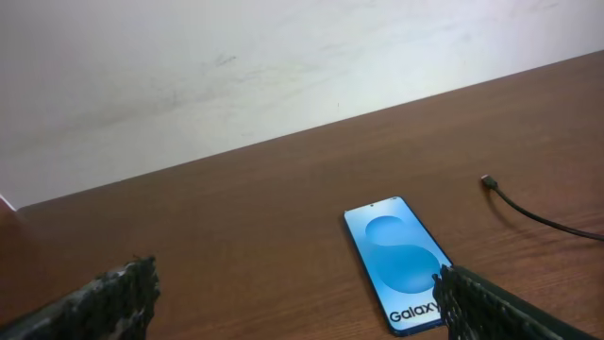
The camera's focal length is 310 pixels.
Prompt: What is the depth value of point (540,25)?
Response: around 23.2 in

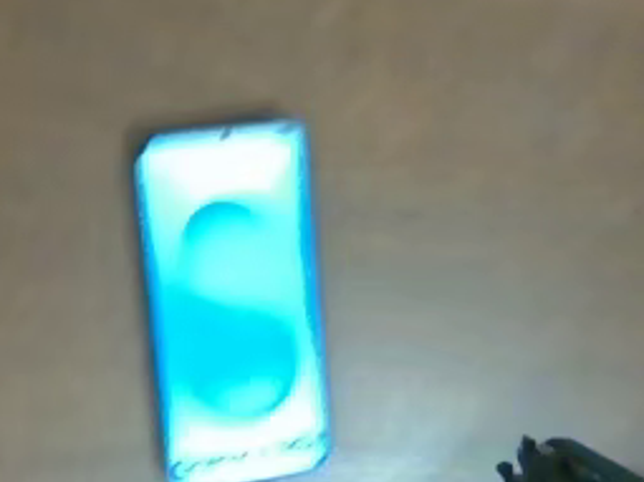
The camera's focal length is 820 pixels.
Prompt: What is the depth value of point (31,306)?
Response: around 13.3 in

